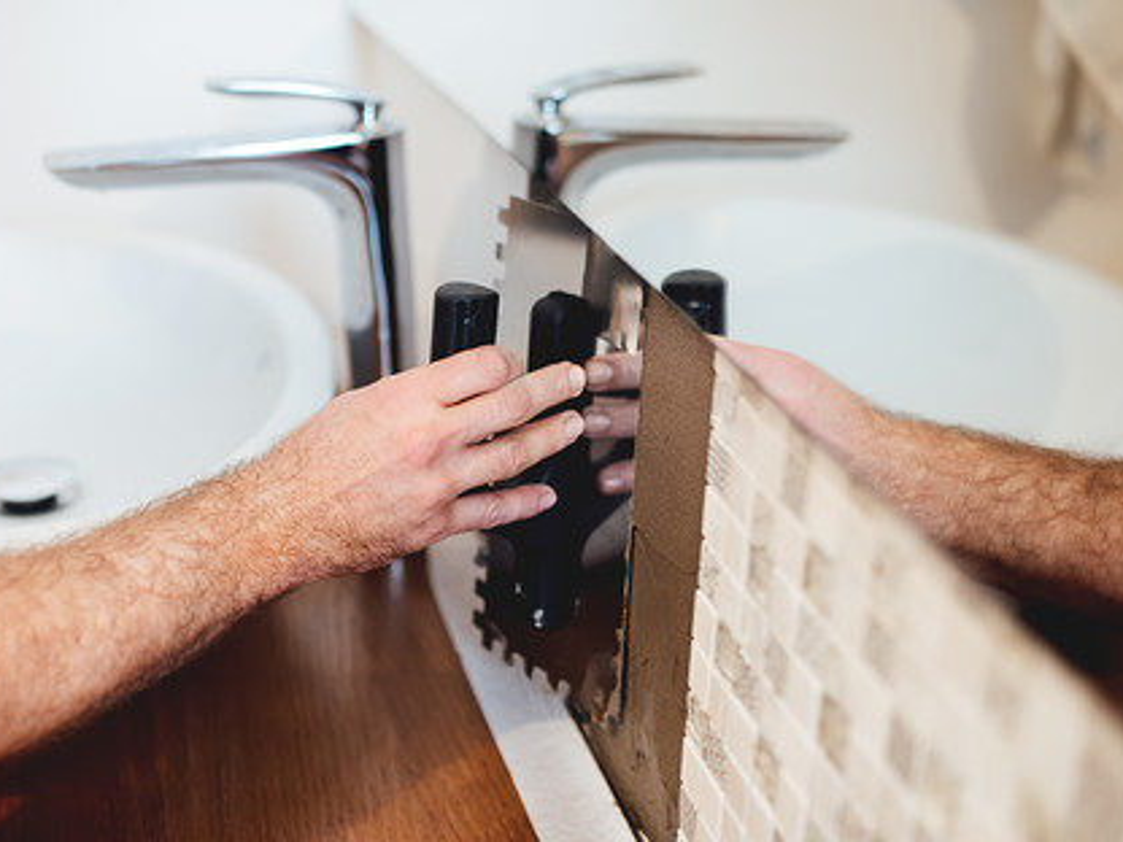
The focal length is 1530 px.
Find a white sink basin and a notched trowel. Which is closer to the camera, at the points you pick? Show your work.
White sink basin: pixel (22, 384), depth: about 118.4 cm
Notched trowel: pixel (584, 527), depth: about 73.3 cm
Depths: 73.3 < 118.4
Closer to the camera: notched trowel
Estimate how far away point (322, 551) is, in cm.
77.4
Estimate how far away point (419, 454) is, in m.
0.752
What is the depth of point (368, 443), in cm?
76.3
